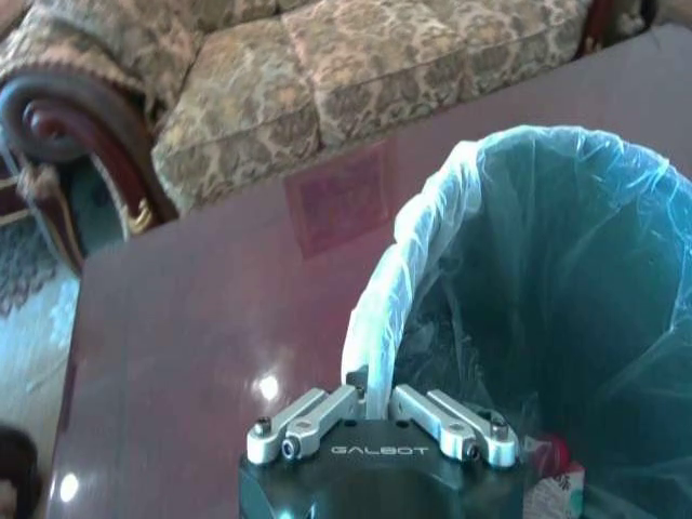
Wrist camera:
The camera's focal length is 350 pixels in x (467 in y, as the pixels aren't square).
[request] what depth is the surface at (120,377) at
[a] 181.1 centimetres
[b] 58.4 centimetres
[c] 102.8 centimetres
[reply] [b] 58.4 centimetres
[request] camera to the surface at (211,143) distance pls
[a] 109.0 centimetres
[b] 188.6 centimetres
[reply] [a] 109.0 centimetres
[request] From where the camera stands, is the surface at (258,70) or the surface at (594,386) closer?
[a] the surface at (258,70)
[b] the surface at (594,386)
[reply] [b] the surface at (594,386)
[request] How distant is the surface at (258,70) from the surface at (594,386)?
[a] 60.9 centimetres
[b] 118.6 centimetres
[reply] [b] 118.6 centimetres
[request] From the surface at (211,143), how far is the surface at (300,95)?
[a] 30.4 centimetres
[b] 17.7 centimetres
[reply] [a] 30.4 centimetres
